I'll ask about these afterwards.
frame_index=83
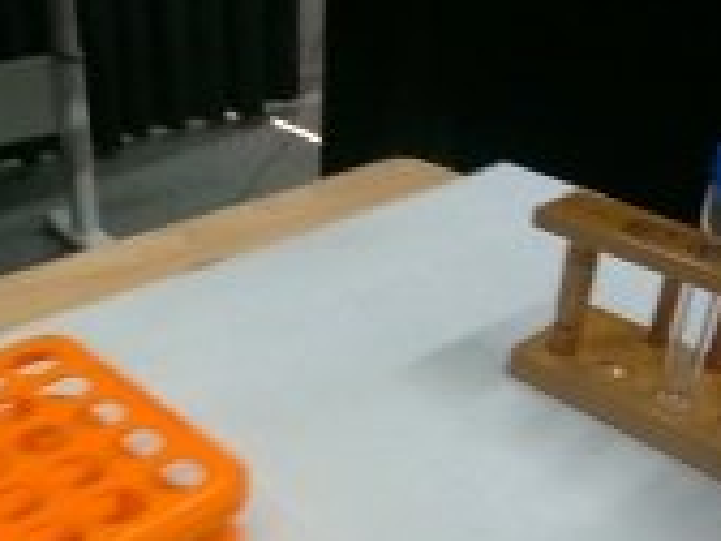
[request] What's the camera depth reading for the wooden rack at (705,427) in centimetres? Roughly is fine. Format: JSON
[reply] {"result_cm": 39}
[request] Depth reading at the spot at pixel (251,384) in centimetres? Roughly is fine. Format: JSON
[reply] {"result_cm": 43}
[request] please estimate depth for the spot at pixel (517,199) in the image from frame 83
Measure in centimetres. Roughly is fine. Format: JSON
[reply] {"result_cm": 65}
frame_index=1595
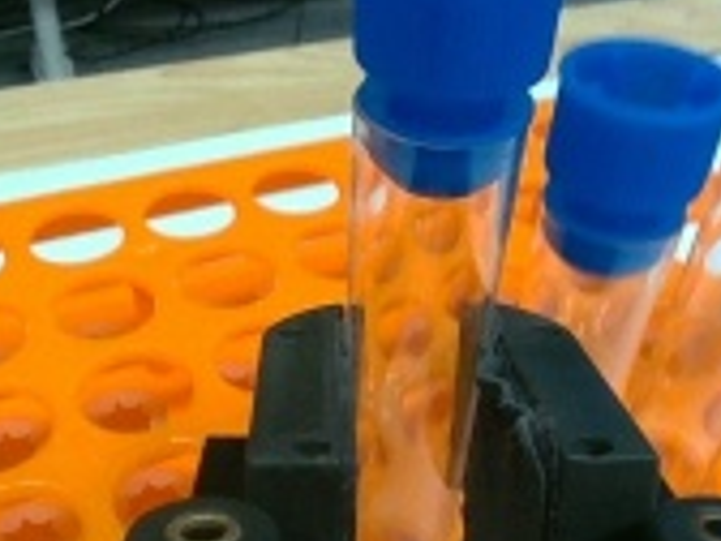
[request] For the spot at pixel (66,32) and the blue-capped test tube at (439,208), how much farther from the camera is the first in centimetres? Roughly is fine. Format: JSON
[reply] {"result_cm": 174}
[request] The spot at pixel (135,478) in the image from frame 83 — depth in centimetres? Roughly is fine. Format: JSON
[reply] {"result_cm": 29}
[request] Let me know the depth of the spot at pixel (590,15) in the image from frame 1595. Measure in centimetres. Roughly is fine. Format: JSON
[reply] {"result_cm": 45}
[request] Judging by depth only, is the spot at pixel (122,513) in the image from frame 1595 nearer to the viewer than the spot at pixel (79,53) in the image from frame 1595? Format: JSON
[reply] {"result": true}
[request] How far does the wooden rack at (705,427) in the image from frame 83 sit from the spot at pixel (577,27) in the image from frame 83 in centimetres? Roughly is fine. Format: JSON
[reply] {"result_cm": 102}
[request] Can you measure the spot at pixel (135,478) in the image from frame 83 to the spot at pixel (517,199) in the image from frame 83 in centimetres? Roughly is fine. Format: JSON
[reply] {"result_cm": 42}
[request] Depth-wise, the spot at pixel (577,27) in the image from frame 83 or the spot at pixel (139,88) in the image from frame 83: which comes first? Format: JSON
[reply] {"result": "spot at pixel (577,27) in the image from frame 83"}
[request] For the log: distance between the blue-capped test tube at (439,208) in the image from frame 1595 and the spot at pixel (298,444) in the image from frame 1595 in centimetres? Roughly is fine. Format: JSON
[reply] {"result_cm": 2}
